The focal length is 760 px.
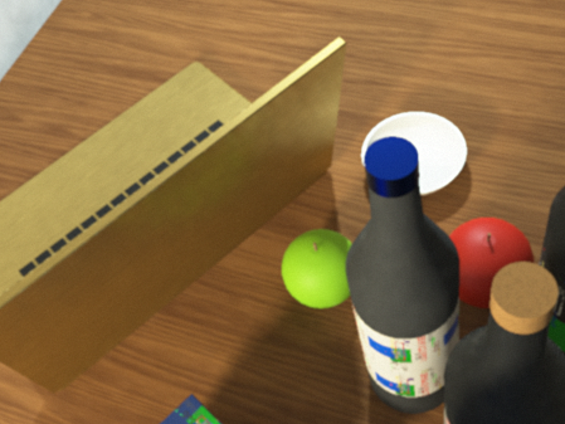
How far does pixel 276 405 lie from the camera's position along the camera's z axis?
0.656 meters

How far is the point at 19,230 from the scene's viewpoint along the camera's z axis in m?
0.805

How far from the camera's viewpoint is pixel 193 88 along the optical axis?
2.878 feet

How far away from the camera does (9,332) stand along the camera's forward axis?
1.774ft

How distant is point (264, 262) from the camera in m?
0.741

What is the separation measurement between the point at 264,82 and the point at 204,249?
26.4cm

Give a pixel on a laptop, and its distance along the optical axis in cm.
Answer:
[147,227], 57.5 cm

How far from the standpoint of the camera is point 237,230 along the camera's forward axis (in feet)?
2.373

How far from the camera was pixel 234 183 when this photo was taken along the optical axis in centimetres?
63.3

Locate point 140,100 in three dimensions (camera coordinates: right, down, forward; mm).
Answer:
(-167, -132, 900)

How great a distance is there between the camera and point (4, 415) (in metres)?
0.700

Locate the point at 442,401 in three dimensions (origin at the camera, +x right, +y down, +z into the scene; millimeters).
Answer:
(134, 159, 626)
